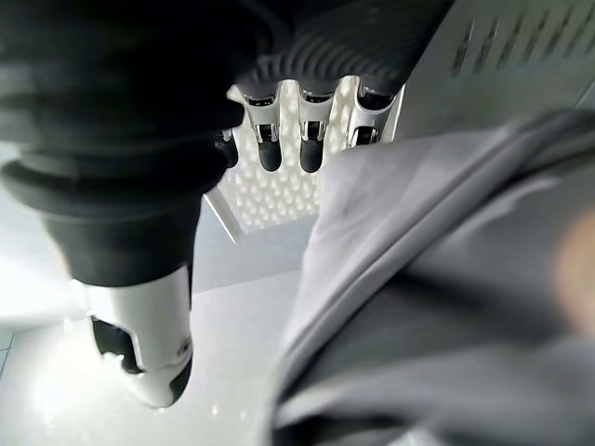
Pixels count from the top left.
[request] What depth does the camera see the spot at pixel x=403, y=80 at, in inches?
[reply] About 3.9 inches from the camera.
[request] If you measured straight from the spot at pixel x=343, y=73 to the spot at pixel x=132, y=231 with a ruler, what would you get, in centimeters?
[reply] That's roughly 7.6 centimeters.
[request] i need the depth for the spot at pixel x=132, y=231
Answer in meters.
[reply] The depth is 0.061 meters.
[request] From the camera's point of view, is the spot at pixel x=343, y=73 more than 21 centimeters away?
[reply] No.
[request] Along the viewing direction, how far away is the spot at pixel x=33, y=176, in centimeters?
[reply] The depth is 6.5 centimeters.
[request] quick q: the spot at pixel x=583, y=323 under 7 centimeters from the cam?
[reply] No.
